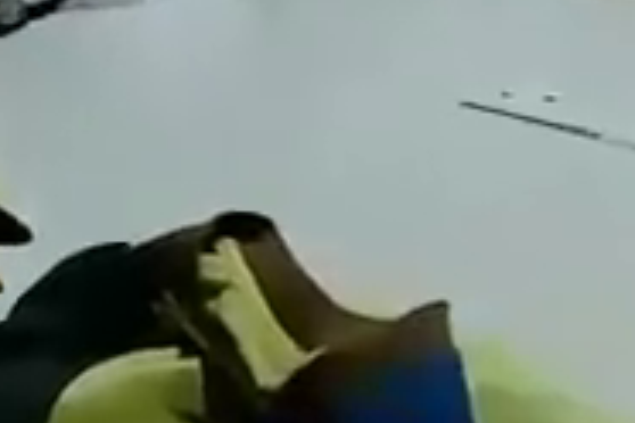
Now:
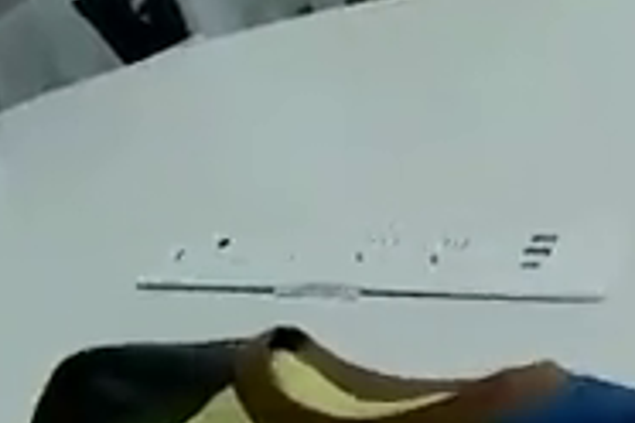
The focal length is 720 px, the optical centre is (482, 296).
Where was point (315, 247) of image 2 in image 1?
[627, 123]
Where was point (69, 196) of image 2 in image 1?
[368, 37]
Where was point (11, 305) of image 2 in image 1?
[322, 87]
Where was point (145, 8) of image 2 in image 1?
out of view
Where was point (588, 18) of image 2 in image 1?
out of view
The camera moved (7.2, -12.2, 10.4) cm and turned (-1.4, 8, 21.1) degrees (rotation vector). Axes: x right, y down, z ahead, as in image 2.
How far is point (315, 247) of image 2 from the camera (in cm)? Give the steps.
In image 1: (627, 123)
Lens distortion: too large to triangulate
Depth ≈ 38.4 cm
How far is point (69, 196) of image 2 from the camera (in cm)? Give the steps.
In image 1: (368, 37)
Lens distortion: too large to triangulate
Depth ≈ 60.2 cm
